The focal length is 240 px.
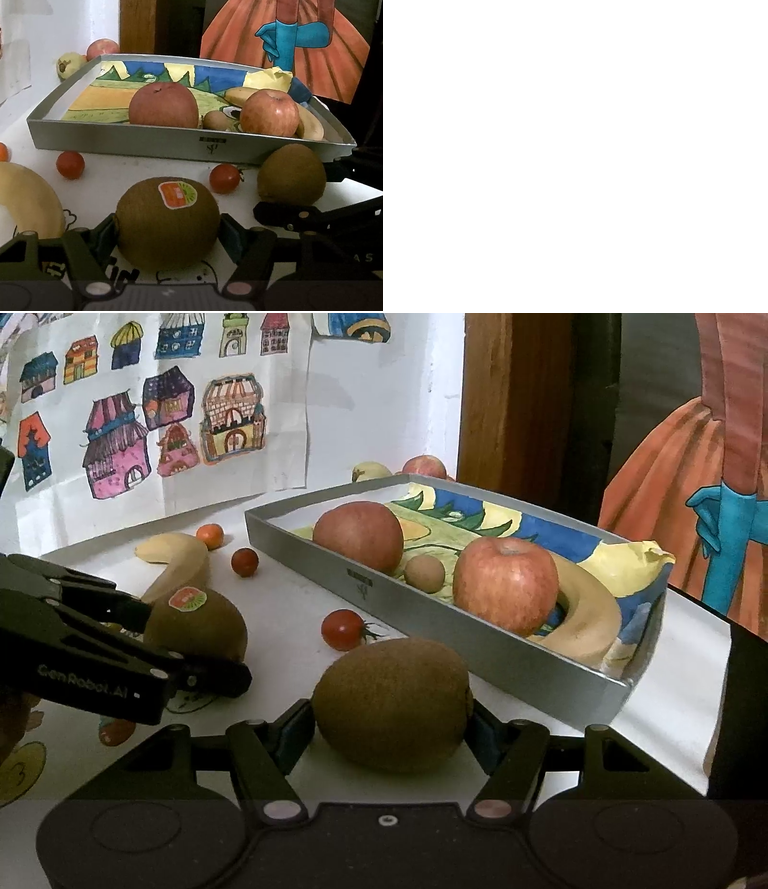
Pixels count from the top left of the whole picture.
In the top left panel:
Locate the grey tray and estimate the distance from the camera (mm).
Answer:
(192, 148), 218 mm

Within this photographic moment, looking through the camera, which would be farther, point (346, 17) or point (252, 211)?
point (346, 17)

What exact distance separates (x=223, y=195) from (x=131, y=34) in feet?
1.375

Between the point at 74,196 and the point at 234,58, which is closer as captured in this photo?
the point at 74,196

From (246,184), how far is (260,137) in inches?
1.74

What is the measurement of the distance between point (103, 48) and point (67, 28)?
0.084 metres

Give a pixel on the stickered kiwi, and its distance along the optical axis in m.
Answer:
(167, 224), 0.118 m

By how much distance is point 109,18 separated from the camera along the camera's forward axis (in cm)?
43.6

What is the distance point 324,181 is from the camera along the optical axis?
0.186 meters

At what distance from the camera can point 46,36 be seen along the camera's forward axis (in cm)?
29.8

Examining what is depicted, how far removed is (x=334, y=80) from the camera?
714 millimetres

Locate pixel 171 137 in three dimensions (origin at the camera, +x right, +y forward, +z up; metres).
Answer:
(-0.018, 0.209, 0.016)

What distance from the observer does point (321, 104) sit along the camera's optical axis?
0.306 meters

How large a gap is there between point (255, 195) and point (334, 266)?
0.467 ft

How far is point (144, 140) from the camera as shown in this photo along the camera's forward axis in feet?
0.694

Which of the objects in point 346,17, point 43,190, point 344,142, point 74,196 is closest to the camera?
point 43,190

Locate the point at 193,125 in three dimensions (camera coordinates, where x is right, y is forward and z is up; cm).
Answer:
(0.2, 22.4, 2.9)

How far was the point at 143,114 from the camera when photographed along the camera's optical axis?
209 mm

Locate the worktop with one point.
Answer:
(14,126)

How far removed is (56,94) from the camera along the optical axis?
0.848 feet
